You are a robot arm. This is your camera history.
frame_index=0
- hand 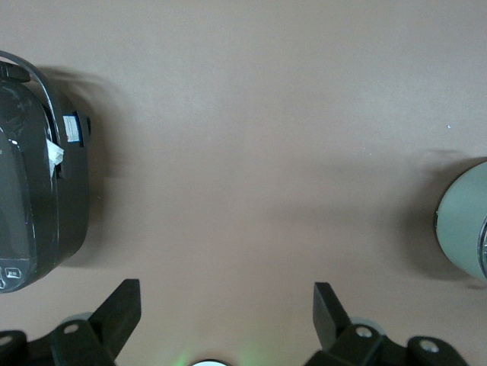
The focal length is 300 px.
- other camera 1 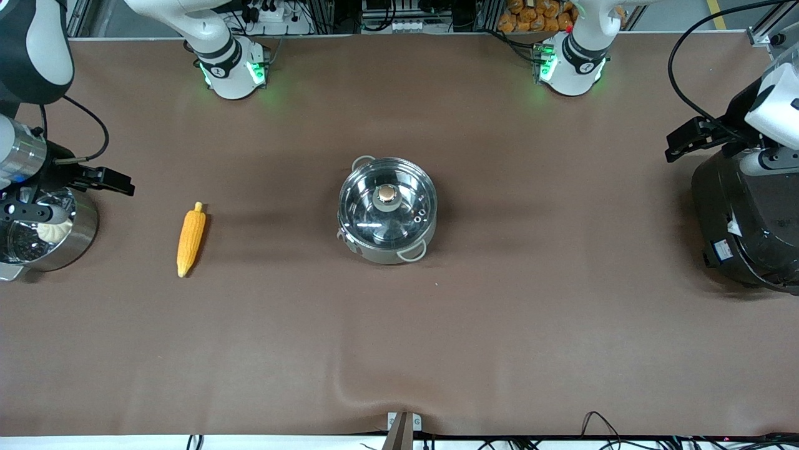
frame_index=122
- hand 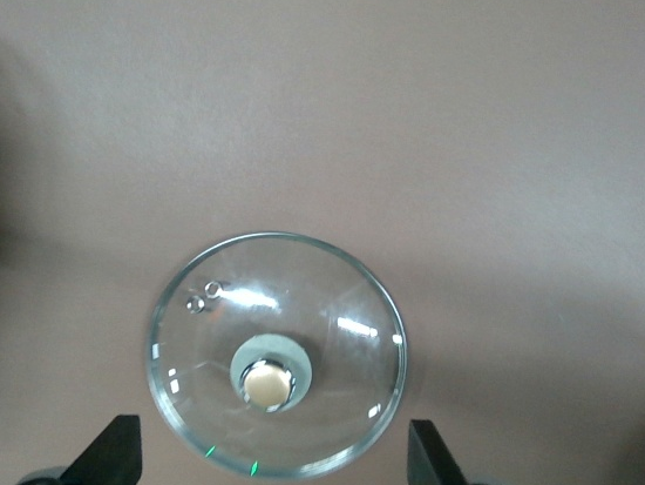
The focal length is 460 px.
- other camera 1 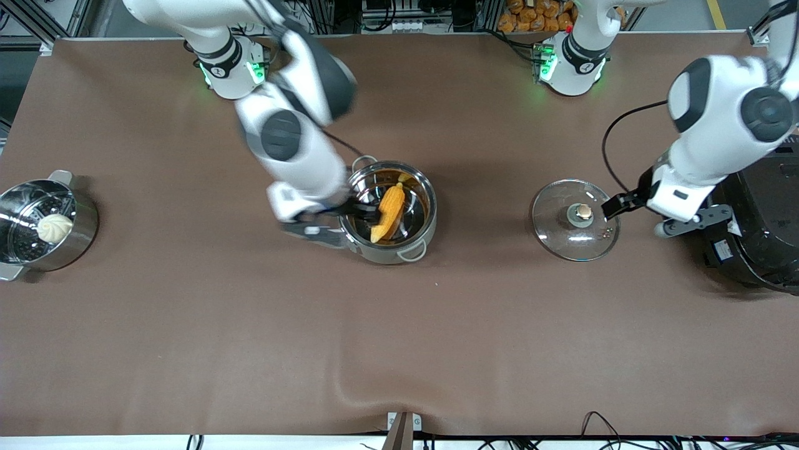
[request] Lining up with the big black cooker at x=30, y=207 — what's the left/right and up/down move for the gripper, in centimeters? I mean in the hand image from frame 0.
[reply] left: 31.3 cm, up: 0.7 cm
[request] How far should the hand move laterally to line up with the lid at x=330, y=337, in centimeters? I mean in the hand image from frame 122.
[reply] right: 3.4 cm
